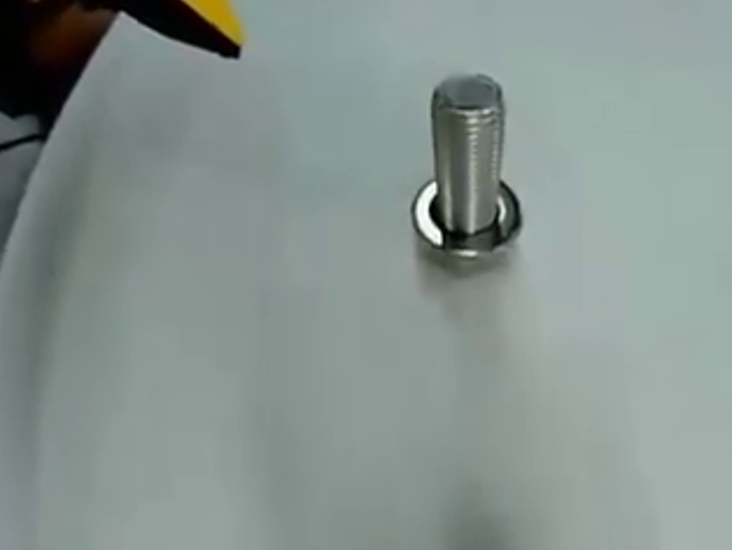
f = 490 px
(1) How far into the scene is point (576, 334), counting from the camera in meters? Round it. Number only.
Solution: 0.15
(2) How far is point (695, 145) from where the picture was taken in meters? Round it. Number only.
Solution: 0.18
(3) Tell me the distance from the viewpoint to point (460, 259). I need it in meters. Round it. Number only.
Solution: 0.16
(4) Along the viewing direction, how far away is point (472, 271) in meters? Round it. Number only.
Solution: 0.17
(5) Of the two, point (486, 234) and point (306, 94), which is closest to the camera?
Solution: point (486, 234)
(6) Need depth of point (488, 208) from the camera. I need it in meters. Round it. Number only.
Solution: 0.15
